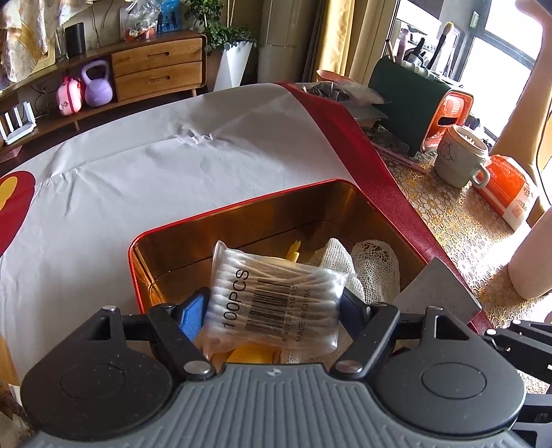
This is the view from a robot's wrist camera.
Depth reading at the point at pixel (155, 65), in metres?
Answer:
1.06
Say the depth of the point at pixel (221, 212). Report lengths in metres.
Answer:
0.17
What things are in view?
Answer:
A black gripper holds a clear plastic packet over a brown box with a red rim, with a mug, a plant, wooden drawers and a kettlebell also in view.
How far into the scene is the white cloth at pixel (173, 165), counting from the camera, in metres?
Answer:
0.29
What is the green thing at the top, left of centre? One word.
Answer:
Plant
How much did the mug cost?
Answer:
Can't tell from the photo.
